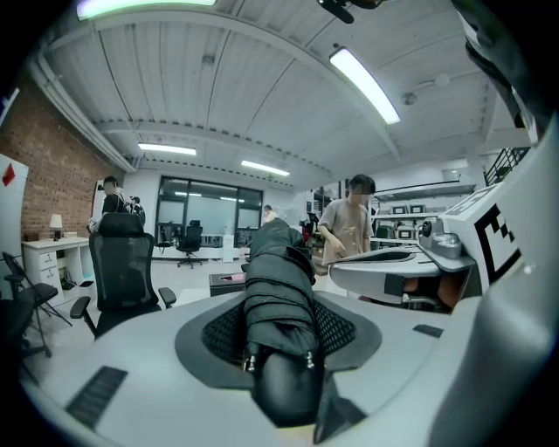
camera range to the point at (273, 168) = 307 cm.
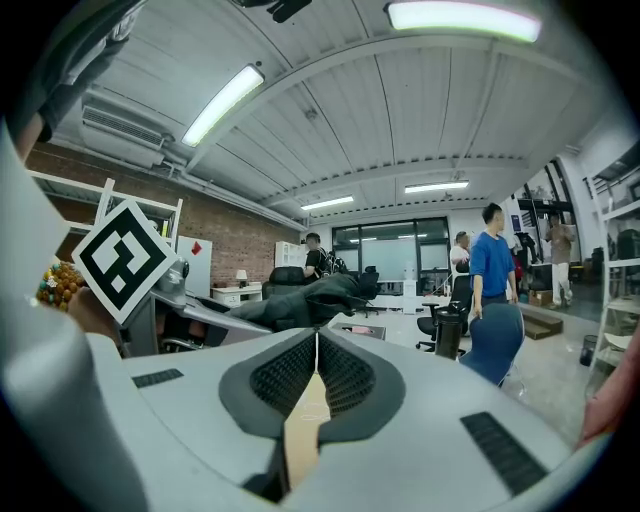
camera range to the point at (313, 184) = 305 cm.
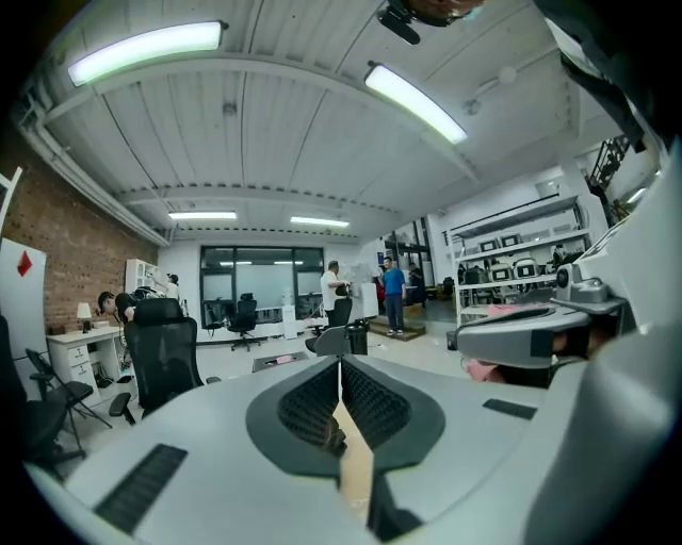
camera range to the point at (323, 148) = 179 cm.
